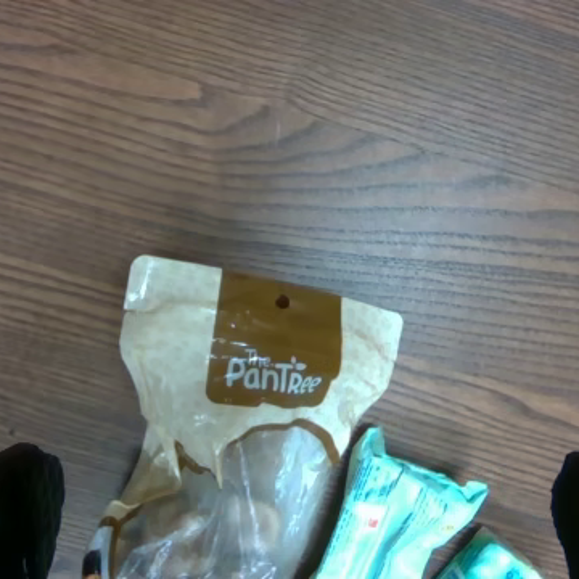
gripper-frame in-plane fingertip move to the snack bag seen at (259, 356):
2 centimeters to the left, then 7 centimeters down
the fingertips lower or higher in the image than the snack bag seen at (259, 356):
lower
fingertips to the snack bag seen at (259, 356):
16 centimeters
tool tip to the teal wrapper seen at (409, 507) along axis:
13 centimeters
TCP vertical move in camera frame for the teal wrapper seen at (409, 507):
down
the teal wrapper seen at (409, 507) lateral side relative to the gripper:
right
